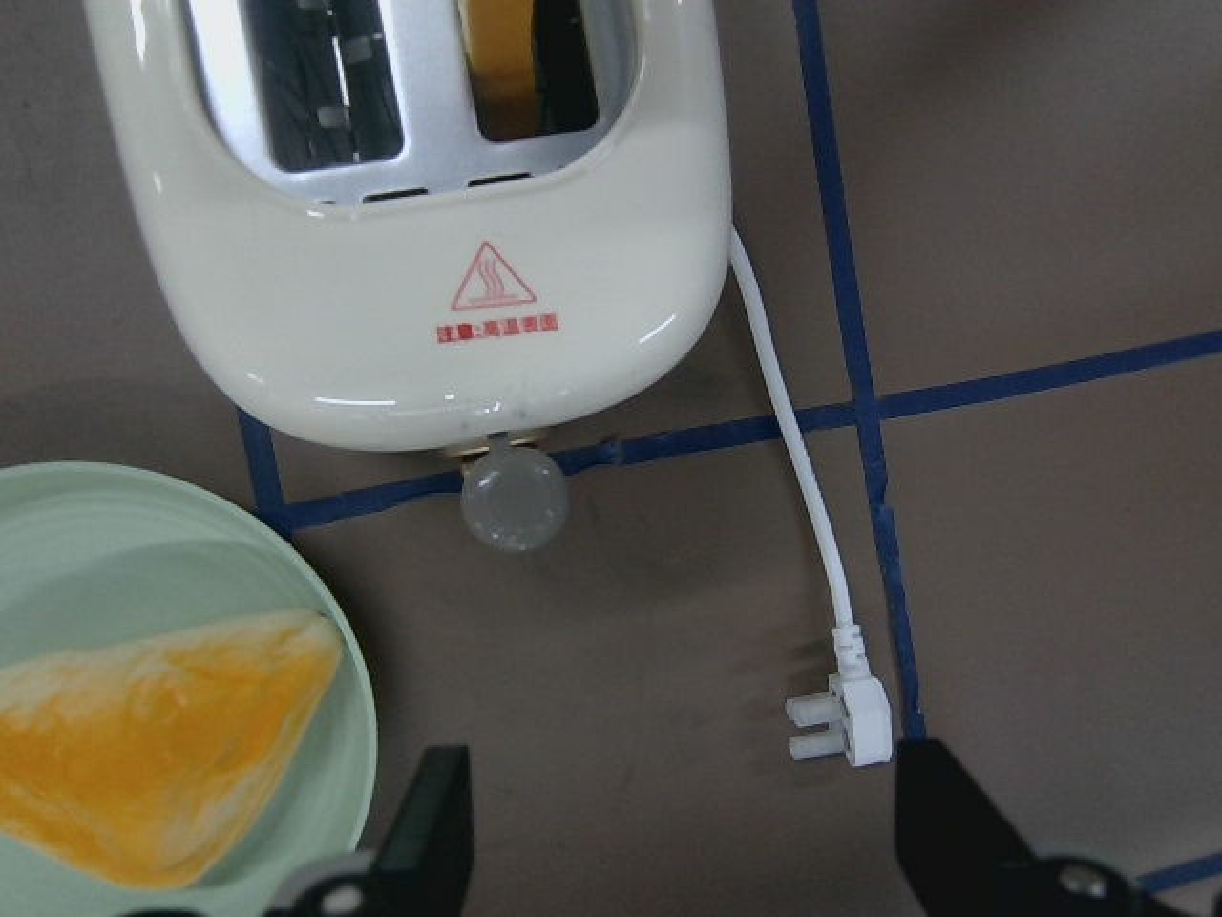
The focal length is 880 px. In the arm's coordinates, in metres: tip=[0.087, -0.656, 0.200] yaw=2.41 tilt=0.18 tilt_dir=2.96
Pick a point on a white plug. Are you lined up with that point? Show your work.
White plug: at (841, 717)
Where the gripper would land: (574, 606)
Error right in the image ≈ 0.105 m
Error up in the image ≈ -0.047 m
Image right, in the arm's axes = (cos(yaw), sin(yaw)) = (cos(2.41), sin(2.41)) = (-0.744, 0.668)
Image up, in the arm's axes = (-sin(yaw), cos(yaw)) = (-0.668, -0.744)
Move = error right × image right + error up × image up = 0.105 × (-0.744, 0.668) + (-0.047) × (-0.668, -0.744) = (-0.047, 0.105) m
New position = tip + move = (0.087, -0.656) + (-0.047, 0.105) = (0.040, -0.551) m
Length of the move = √((-0.047)² + 0.105²) = 0.115 m
Lined up (within 0.02 m)? 0.115 ≥ 0.02, so no
